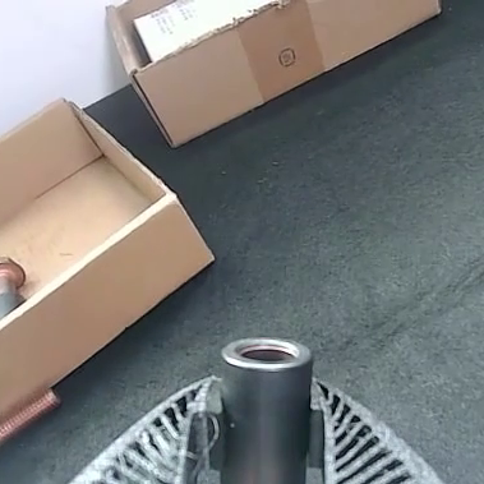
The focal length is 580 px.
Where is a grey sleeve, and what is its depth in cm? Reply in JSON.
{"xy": [263, 433], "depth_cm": 11.9}
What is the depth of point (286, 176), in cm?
30.9
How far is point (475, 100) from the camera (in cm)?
29.7
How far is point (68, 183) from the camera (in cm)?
36.3
